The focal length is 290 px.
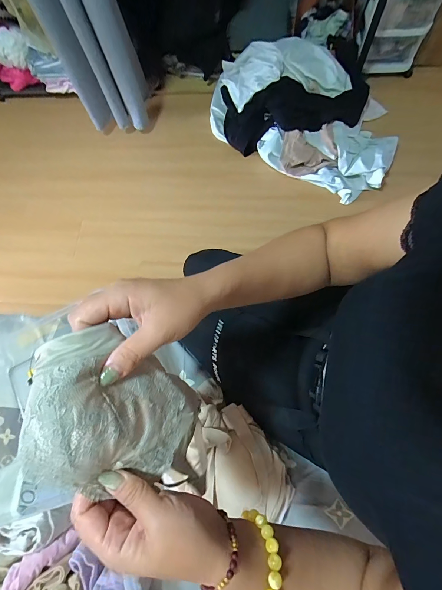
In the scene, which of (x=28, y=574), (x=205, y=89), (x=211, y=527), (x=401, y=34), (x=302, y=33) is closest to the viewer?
(x=211, y=527)

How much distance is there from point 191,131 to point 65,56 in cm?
53.1

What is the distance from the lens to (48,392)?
208 mm

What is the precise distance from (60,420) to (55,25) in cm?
140.4

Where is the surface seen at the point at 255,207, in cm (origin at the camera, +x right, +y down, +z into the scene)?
(14.9, -37.2, 124.8)

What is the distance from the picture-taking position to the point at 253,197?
4.113 feet

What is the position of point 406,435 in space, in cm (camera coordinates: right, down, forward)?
(13.2, 10.1, 20.0)

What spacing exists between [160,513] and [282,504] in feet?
1.198

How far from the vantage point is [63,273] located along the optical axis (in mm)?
1195

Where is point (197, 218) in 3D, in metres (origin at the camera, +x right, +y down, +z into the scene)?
(-0.103, -0.328, 1.267)

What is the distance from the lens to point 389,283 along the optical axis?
27.6 cm

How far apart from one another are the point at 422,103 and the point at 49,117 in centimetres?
175.0

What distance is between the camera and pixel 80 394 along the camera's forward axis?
0.215 meters

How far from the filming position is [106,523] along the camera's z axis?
0.730 feet

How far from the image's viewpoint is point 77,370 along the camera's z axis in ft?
0.718

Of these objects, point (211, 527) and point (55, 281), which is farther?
point (55, 281)

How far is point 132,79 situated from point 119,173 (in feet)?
1.246

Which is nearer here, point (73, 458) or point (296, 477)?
point (73, 458)

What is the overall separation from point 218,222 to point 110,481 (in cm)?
113.4

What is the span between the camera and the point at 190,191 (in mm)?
1294

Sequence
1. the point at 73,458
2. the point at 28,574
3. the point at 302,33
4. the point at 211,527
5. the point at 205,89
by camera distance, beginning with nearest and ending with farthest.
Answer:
the point at 73,458 → the point at 211,527 → the point at 28,574 → the point at 302,33 → the point at 205,89

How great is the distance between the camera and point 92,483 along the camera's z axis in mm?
226

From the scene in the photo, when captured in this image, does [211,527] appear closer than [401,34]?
Yes
